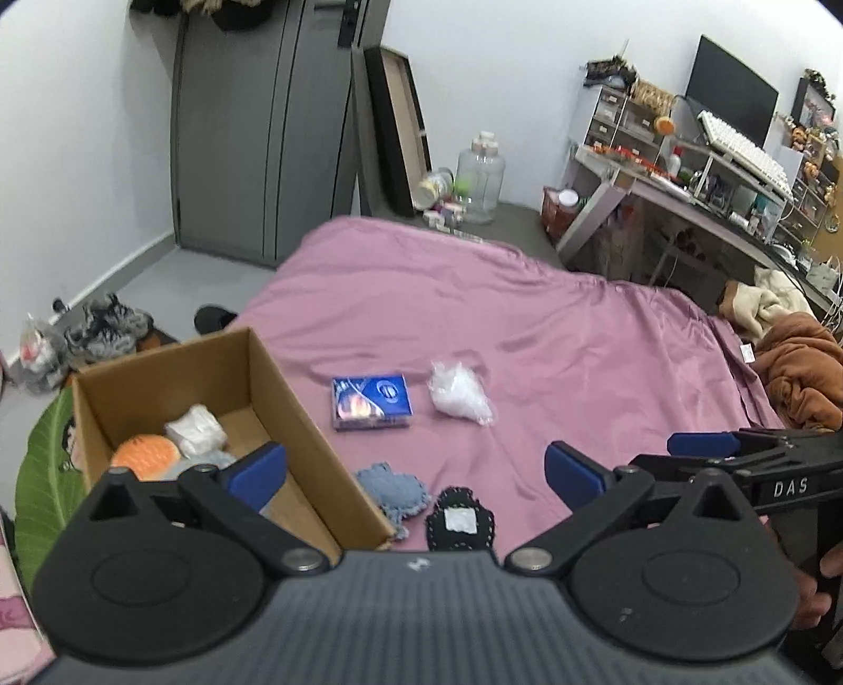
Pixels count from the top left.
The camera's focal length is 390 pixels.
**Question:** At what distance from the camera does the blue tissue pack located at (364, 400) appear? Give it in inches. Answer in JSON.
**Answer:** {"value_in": 14.5}

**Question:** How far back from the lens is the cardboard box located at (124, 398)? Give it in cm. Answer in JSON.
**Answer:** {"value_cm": 24.2}

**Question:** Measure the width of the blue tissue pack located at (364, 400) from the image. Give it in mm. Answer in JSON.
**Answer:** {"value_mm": 73}

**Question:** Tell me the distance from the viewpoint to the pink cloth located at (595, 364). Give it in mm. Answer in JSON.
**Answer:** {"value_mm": 502}

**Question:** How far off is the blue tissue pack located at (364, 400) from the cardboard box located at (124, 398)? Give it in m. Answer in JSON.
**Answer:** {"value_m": 0.218}

